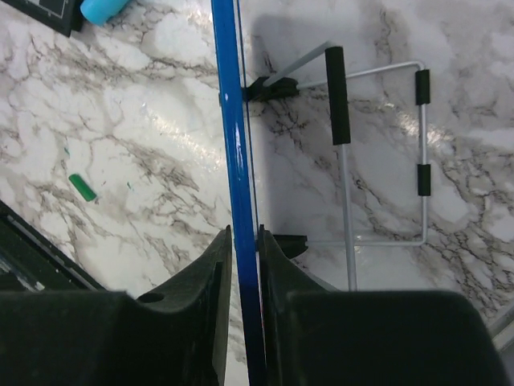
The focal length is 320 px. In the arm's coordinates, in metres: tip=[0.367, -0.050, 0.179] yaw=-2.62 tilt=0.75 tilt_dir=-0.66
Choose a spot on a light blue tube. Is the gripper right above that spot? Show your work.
Light blue tube: pixel (100, 15)
Going straight down, the gripper lands at: (311, 184)
Offset right in the image ≈ -0.216 m
Offset up in the image ≈ 0.170 m
Image right, in the arm's axes = (cos(yaw), sin(yaw)) = (cos(-2.62), sin(-2.62)) = (-0.867, -0.498)
Image up, in the arm's axes = (-sin(yaw), cos(yaw)) = (0.498, -0.867)
Move = offset right · image right + offset up · image up = -0.216 · (-0.867, -0.498) + 0.170 · (0.498, -0.867) = (0.272, -0.040) m
Target = tip + move = (0.367, -0.050) + (0.272, -0.040) = (0.639, -0.090) m
Distance to move = √(0.272² + (-0.040)²) = 0.275 m
Lined up (within 0.02 m)? 0.275 ≥ 0.02, so no
